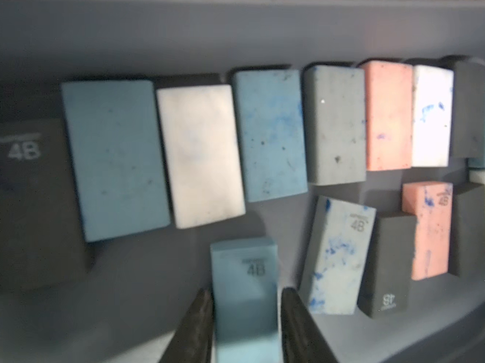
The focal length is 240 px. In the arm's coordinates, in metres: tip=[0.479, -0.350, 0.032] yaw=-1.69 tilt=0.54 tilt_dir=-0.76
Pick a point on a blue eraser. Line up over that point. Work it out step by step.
Blue eraser: at (244, 304)
Going straight down, the gripper lands at: (243, 304)
Error right in the picture ~ -0.003 m
Error up in the picture ~ 0.006 m
Picture right, in the arm's axes = (cos(yaw), sin(yaw)) = (cos(-1.69), sin(-1.69)) = (-0.119, -0.993)
Picture up, in the arm's axes = (-sin(yaw), cos(yaw)) = (0.993, -0.119)
Move = error right * picture right + error up * picture up = -0.003 * (-0.119, -0.993) + 0.006 * (0.993, -0.119) = (0.006, 0.002) m
New position = tip + move = (0.479, -0.350) + (0.006, 0.002) = (0.485, -0.348) m
Distance to move = sqrt(0.006**2 + 0.002**2) = 0.006 m
Lined up already (within 0.02 m)? 0.006 < 0.02, so yes
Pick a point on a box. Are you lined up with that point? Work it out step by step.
Box: at (113, 296)
Going straight down, the gripper lands at: (243, 304)
Error right in the picture ~ -0.046 m
Error up in the picture ~ 0.008 m
Picture right, in the arm's axes = (cos(yaw), sin(yaw)) = (cos(-1.69), sin(-1.69)) = (-0.119, -0.993)
Picture up, in the arm's axes = (-sin(yaw), cos(yaw)) = (0.993, -0.119)
Move = error right * picture right + error up * picture up = -0.046 * (-0.119, -0.993) + 0.008 * (0.993, -0.119) = (0.013, 0.045) m
New position = tip + move = (0.479, -0.350) + (0.013, 0.045) = (0.492, -0.305) m
Distance to move = sqrt(0.013**2 + 0.045**2) = 0.047 m
Lined up (within 0.02 m)? 0.047 >= 0.02, so no
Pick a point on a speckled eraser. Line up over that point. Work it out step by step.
Speckled eraser: at (337, 254)
Going straight down, the gripper lands at: (243, 304)
Error right in the picture ~ 0.038 m
Error up in the picture ~ 0.016 m
Picture right, in the arm's axes = (cos(yaw), sin(yaw)) = (cos(-1.69), sin(-1.69)) = (-0.119, -0.993)
Picture up, in the arm's axes = (-sin(yaw), cos(yaw)) = (0.993, -0.119)
Move = error right * picture right + error up * picture up = 0.038 * (-0.119, -0.993) + 0.016 * (0.993, -0.119) = (0.011, -0.040) m
New position = tip + move = (0.479, -0.350) + (0.011, -0.040) = (0.490, -0.390) m
Distance to move = sqrt(0.011**2 + (-0.040)**2) = 0.041 m
Lined up already (within 0.02 m)? 0.041 >= 0.02, so no
